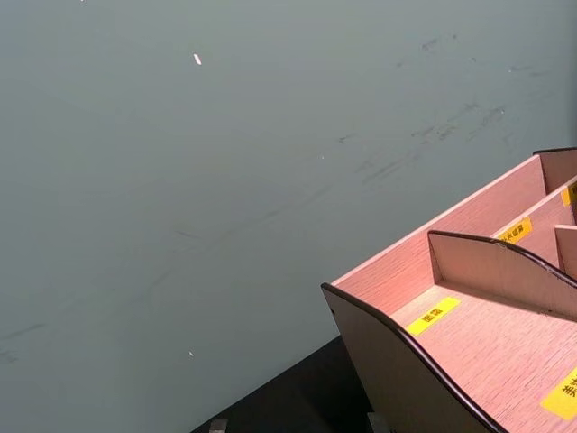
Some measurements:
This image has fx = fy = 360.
**Question:** What is the Euclidean distance between the point at (544, 75) and the point at (160, 206)? [mm] No need to be exact. Tell me briefly.
**Answer:** roughly 534 millimetres

**Question:** What is the Euclidean distance between the point at (77, 57) and the point at (204, 191)? [mm] No need to be exact. Tell me briefly.
**Answer:** roughly 165 millimetres

**Question:** What is the Euclidean distance between the point at (77, 229) and the point at (130, 40)? [mm] No need to be exact. Tell me briefly.
**Answer:** roughly 186 millimetres

